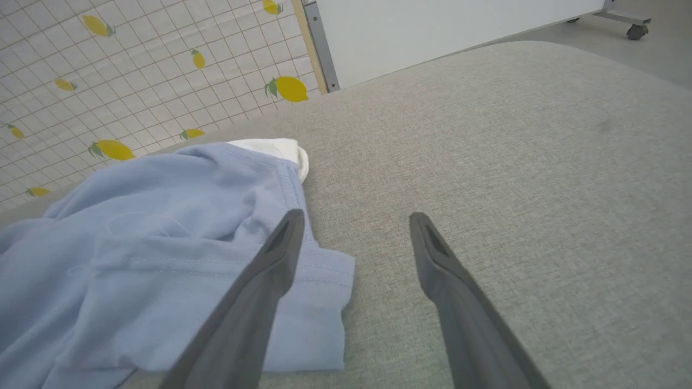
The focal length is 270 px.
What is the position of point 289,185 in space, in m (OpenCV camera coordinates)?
(-0.039, -0.006, 0.183)

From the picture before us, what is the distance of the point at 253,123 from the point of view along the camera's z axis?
314 millimetres

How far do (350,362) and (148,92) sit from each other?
840 mm

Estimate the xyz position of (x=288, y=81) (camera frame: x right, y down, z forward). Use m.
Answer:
(-0.158, -0.311, 0.731)

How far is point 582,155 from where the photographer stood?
17.2cm

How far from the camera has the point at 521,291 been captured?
12.3 centimetres

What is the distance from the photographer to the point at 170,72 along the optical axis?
661 mm

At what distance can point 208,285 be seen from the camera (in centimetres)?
14.2

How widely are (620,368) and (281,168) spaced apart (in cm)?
19.9

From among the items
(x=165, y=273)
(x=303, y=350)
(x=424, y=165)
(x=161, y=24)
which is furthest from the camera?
(x=161, y=24)

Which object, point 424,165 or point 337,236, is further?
point 424,165

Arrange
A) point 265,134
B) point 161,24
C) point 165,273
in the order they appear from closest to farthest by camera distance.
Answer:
point 165,273
point 265,134
point 161,24

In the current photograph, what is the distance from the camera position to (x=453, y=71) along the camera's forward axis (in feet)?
0.978

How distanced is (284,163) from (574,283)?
0.179 metres

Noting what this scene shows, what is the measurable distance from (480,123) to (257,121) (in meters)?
0.240

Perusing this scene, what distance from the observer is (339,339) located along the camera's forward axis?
12.1 centimetres

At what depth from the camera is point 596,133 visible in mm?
184

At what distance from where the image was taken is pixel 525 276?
0.128m

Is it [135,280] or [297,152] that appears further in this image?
[297,152]

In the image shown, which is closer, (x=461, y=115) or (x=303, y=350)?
(x=303, y=350)

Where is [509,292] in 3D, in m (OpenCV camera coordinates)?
(0.077, 0.046, 0.124)

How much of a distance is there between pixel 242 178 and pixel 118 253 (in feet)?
0.274

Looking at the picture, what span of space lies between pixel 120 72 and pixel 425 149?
807 mm
